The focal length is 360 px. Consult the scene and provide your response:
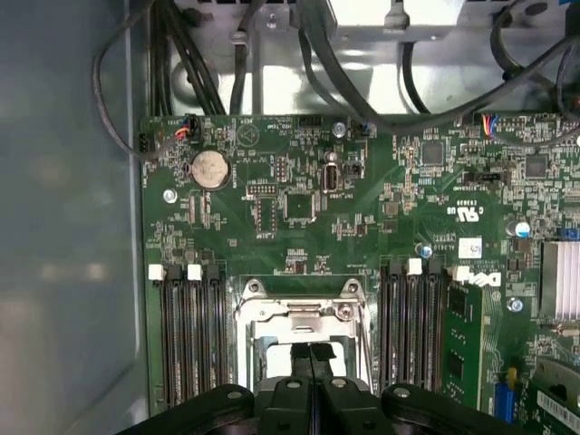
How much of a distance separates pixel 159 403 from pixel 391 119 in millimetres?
210

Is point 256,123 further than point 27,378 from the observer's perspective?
Yes

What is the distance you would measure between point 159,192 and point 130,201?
0.054 ft

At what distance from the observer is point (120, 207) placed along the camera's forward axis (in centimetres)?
18.4

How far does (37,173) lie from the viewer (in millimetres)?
122

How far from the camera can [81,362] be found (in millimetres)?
148

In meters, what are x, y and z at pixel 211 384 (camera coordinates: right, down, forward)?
(-0.044, 0.094, 0.207)

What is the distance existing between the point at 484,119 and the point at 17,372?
0.220 metres

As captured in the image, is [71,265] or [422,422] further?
[71,265]

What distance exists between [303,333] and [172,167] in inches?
4.63

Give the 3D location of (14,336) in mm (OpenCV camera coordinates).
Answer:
(-86, 36, 113)

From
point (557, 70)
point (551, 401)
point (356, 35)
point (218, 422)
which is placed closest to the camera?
point (218, 422)

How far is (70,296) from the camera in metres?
0.141

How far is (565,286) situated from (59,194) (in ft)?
0.820

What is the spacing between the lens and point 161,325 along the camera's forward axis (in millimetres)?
203

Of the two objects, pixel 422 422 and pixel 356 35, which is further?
pixel 356 35

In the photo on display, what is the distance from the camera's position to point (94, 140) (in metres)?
0.159

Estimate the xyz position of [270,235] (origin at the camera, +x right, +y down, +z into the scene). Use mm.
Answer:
(-10, 8, 203)

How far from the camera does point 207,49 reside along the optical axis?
21.3cm

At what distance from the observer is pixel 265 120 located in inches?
7.84

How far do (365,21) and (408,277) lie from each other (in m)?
0.133

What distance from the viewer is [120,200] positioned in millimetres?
183

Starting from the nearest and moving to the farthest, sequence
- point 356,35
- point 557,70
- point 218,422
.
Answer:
point 218,422
point 356,35
point 557,70
